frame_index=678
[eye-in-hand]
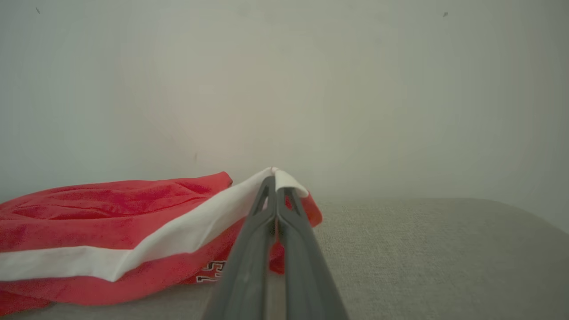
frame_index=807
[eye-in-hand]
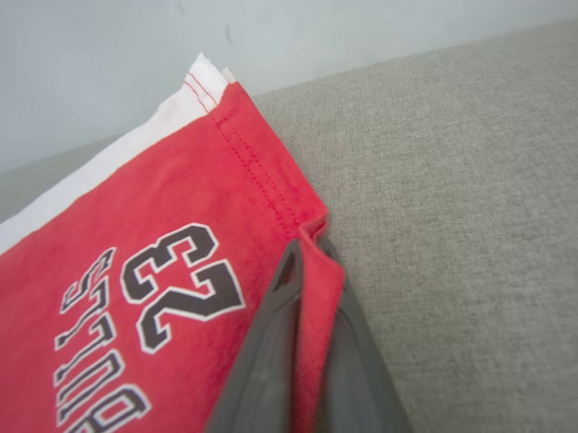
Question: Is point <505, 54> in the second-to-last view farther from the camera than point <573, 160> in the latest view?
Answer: yes

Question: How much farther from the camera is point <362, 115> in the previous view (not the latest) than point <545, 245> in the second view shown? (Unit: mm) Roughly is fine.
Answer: 270 millimetres

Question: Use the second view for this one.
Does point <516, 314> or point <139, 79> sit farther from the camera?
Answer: point <139, 79>

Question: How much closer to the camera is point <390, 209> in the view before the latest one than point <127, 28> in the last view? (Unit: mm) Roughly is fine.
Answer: 82 millimetres

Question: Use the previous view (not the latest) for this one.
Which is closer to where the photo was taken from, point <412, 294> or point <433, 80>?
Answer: point <412, 294>

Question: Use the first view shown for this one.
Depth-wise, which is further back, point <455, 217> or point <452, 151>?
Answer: point <452, 151>

